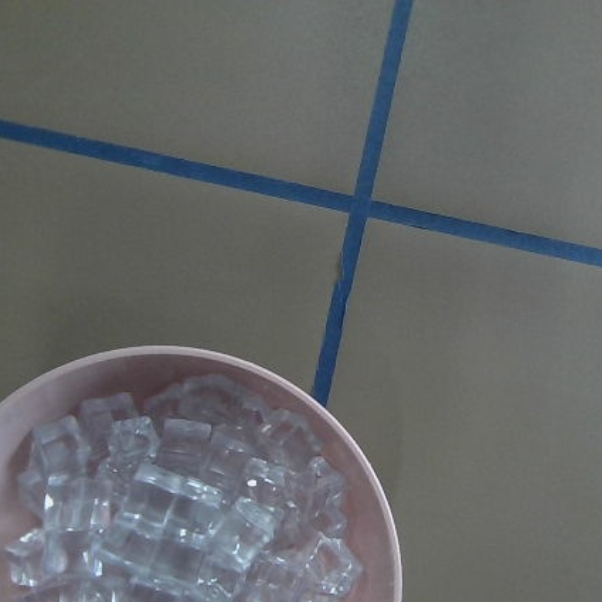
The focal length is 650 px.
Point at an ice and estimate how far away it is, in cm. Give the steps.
Position in the image: (24, 553)
Edge pixels: (24, 536), (24, 585)
Apparent span = 585 − 536 = 49 px
Physical span ≈ 2.3 cm
Distance = focal length × physical span ÷ apparent span = 650 × 2.3 ÷ 49 = 30.5 cm
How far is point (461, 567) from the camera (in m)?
0.378
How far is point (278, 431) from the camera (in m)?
0.327
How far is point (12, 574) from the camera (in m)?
0.314
